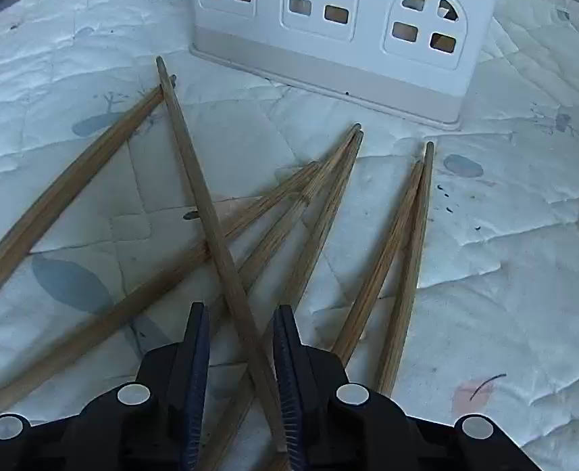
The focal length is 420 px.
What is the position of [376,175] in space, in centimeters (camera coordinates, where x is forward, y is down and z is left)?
(20.2, -2.9, -4.3)

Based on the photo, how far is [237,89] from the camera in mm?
241

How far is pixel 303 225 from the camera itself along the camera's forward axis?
0.579 feet

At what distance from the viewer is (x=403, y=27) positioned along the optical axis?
201 millimetres

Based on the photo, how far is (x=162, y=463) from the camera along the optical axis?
0.206 feet

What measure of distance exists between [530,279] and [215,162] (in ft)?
0.532

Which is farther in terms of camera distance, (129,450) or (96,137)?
(96,137)

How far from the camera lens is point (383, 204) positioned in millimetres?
190

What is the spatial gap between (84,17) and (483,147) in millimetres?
349

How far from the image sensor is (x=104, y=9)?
12.76 inches

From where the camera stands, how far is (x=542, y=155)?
23.3 centimetres

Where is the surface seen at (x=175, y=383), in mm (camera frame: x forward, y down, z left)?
(83, 32, 24)

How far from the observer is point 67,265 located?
0.154 metres

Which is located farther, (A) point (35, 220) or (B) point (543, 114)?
(B) point (543, 114)

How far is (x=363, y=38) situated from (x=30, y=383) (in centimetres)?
23.1

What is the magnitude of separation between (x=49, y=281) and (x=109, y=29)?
24.5 centimetres

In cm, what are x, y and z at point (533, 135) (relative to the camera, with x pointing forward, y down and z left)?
(24.6, -6.5, -17.1)

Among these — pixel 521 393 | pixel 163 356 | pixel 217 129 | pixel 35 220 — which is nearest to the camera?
pixel 163 356

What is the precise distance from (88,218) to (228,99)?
0.111 metres

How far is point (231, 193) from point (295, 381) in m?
0.111

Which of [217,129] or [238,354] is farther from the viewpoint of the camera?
[217,129]

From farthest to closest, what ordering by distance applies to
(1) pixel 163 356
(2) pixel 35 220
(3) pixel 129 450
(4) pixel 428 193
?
1. (4) pixel 428 193
2. (2) pixel 35 220
3. (1) pixel 163 356
4. (3) pixel 129 450

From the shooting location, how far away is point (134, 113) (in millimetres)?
215
